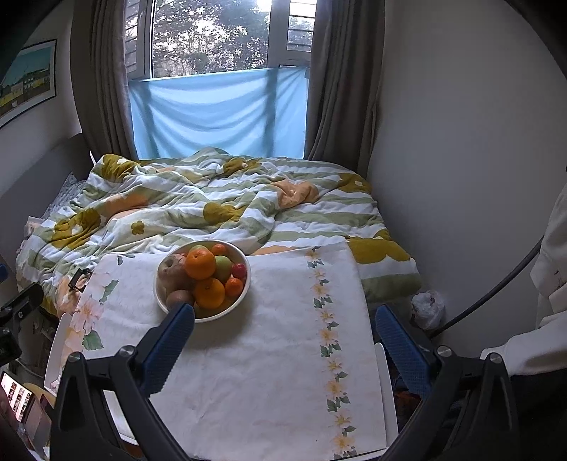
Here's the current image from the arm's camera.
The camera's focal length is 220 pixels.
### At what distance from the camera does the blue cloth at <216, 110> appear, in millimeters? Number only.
1268

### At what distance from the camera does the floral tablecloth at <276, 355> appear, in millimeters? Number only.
329

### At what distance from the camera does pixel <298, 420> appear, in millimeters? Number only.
248

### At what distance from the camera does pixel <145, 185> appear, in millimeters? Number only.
857

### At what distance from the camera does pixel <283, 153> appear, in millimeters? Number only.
1545

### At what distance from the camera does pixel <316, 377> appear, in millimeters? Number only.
302

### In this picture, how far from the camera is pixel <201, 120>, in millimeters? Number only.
1298

